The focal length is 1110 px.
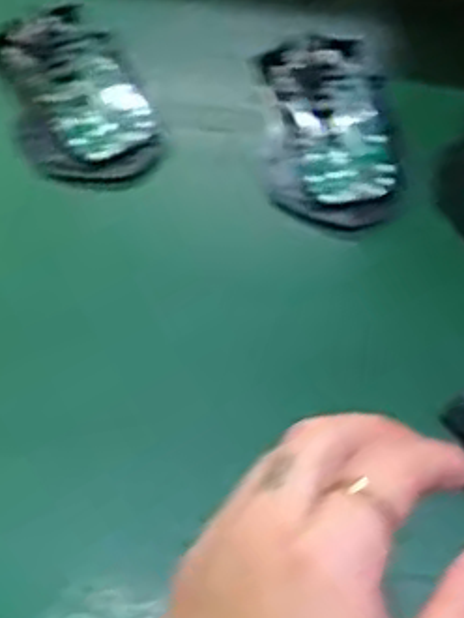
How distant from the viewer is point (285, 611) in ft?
0.979

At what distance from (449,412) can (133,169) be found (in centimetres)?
20.4

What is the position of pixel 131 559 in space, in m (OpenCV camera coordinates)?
(-0.057, 0.142, 0.627)

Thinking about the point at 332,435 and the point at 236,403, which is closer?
the point at 332,435

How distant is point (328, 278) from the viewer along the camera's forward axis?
0.525 metres

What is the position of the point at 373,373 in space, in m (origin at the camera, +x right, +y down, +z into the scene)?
(0.065, 0.030, 0.512)

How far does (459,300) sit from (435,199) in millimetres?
67

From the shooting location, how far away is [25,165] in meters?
0.584

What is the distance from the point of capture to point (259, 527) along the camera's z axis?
0.320 m

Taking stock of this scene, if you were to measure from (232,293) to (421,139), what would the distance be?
0.128 meters

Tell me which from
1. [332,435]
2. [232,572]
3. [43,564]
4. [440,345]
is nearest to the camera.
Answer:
[232,572]

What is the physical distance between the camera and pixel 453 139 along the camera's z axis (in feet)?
1.890

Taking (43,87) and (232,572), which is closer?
(232,572)

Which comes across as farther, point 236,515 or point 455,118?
point 455,118

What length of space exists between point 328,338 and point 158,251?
10.0 centimetres

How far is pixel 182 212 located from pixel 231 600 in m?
0.283

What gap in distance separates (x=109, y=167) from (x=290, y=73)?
0.108 meters

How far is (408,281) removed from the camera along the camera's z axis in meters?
0.522

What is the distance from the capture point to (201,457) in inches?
23.20

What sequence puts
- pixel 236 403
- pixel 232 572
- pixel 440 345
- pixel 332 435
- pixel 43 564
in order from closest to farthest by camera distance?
pixel 232 572
pixel 332 435
pixel 440 345
pixel 236 403
pixel 43 564

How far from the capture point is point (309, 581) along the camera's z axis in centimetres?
30.2

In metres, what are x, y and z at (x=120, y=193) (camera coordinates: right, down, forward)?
(-0.056, -0.058, 0.568)

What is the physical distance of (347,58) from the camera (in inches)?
23.54
